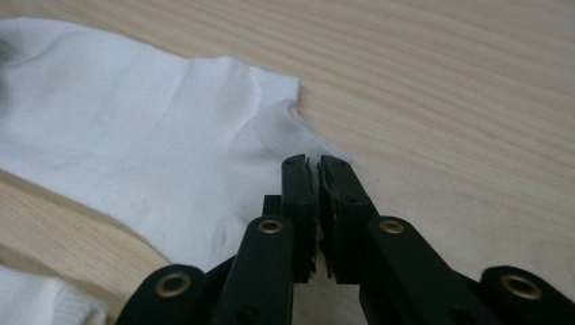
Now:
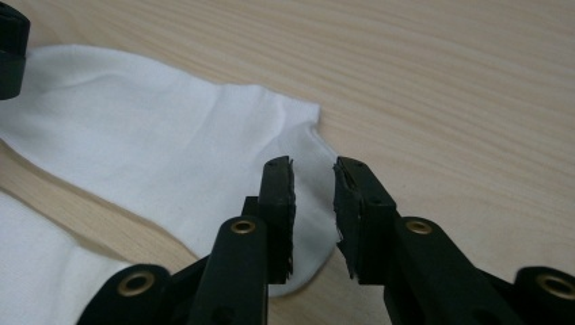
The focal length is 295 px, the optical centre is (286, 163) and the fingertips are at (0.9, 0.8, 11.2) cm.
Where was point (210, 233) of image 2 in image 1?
[179, 229]
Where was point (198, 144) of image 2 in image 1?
[162, 128]
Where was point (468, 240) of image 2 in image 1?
[446, 239]
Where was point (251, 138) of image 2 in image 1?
[224, 120]
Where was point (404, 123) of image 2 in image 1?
[382, 107]
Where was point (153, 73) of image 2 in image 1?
[112, 48]
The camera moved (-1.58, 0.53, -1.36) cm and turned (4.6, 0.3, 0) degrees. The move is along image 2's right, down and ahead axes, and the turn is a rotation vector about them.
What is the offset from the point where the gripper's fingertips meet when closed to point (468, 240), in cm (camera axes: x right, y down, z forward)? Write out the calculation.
In image 1: (446, 239)
Lens distortion: small
With the camera's turn undone = (446, 239) rotated by (-4.6, -0.3, 0) degrees = (448, 265)
Parallax in y = 265 - 240 = 25 px
Pixels from centre = 265 - 163 = 102 px
Depth = (focal length · move down - pixels from centre · move ahead) / parallax = (295 · 0.53 - 102 · (-1.36)) / 25 = (156.35 - (-138.72)) / 25 = 295.07 / 25 = 11.8 cm
Right of the camera = (x - centre x) · depth / focal length = (468 - 286) · 11.8 / 295 = 7.3 cm
Down from the camera = (y - centre y) · depth / focal length = (240 - 163) · 11.8 / 295 = 3.1 cm
From the fingertips = (right, down, depth) - fingertips = (7.3, 3.1, 11.8) - (0.9, 0.8, 11.2) = (6.4, 2.3, 0.6) cm
Between the fingers? no
